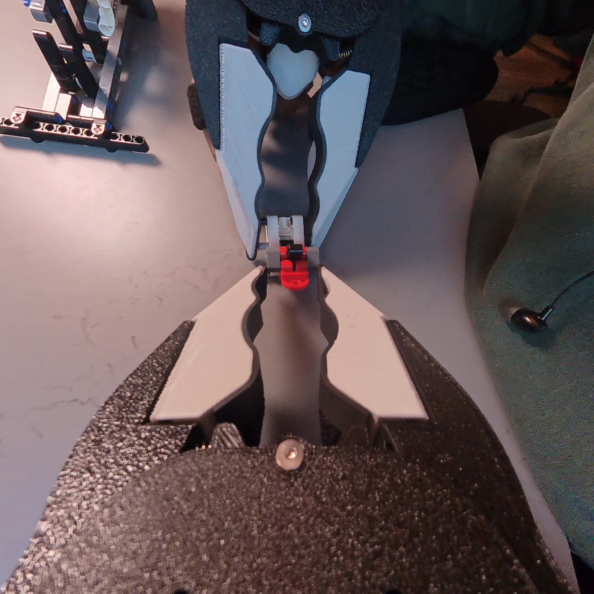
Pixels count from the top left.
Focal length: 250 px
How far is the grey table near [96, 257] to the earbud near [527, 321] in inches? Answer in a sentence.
The 3D distance between the grey table near [96, 257] and the earbud near [527, 321] comes to 10.2 inches.
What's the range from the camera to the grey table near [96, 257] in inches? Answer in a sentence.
The grey table near [96, 257] appears at a camera distance of 6.2 inches.
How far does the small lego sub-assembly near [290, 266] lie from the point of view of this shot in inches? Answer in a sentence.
Seen from the camera, the small lego sub-assembly near [290, 266] lies at a depth of 5.7 inches.
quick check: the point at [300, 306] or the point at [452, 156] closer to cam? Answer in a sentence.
Of the two, the point at [300, 306] and the point at [452, 156], the one nearest the camera is the point at [300, 306].
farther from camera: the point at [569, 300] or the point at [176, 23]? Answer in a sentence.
When the point at [569, 300] and the point at [176, 23] are compared by camera distance, the farther is the point at [176, 23].
